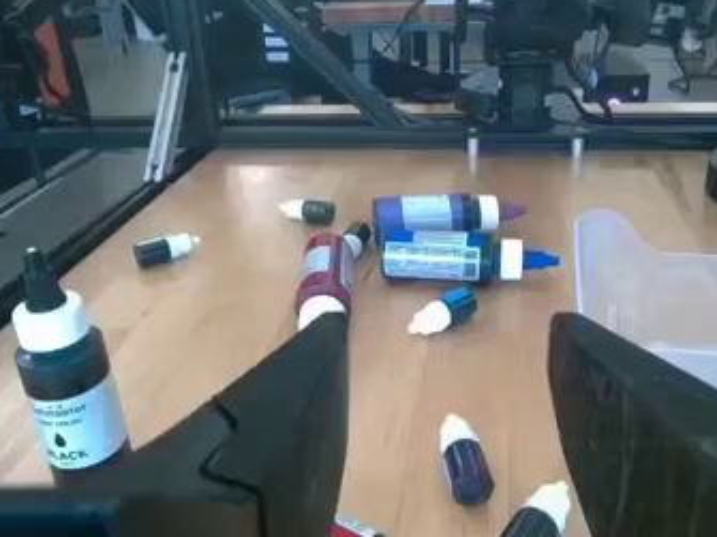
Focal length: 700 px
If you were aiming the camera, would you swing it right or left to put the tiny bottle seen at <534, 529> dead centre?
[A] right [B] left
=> A
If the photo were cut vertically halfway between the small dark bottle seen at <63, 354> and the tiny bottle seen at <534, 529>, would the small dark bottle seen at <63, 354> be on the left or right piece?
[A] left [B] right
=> A
